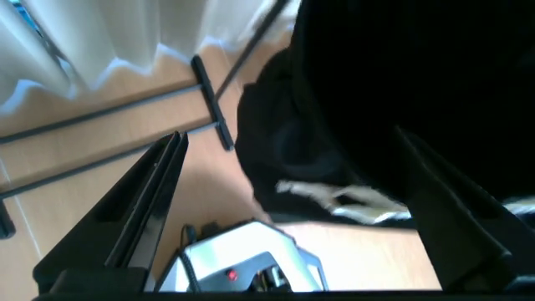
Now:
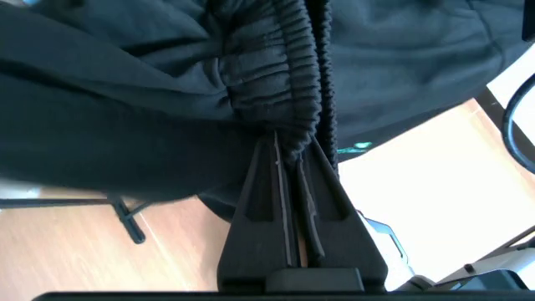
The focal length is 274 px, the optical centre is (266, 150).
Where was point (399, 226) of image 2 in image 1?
[323, 256]
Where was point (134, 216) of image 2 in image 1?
[4, 199]
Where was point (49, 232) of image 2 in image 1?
out of view
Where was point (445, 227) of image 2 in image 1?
[363, 263]
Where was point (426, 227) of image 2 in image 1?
[347, 261]
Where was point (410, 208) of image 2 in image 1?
[337, 240]
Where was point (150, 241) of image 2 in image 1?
[22, 236]
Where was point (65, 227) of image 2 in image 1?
out of view
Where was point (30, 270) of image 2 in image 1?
out of view
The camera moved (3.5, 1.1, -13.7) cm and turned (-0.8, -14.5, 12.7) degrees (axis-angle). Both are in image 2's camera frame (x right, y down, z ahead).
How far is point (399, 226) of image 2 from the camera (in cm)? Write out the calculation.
Match in image 1: (323, 256)
Lens distortion: small
With the camera's turn undone = (323, 256) rotated by (0.8, 14.5, -12.7) degrees = (425, 238)
Shift in x = 425 - 399 = 26 px
Pixels from centre = 425 - 266 = 159 px
Depth = (focal length · move right - pixels from centre · move ahead) / shift = (274 · 3.5 - 159 · (-13.7)) / 26 = (959 - (-2178.3)) / 26 = 3137.3 / 26 = 120.7 cm
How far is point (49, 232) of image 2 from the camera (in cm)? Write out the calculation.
Match in image 1: out of view, so can't triangulate
Depth ≈ 111.6 cm
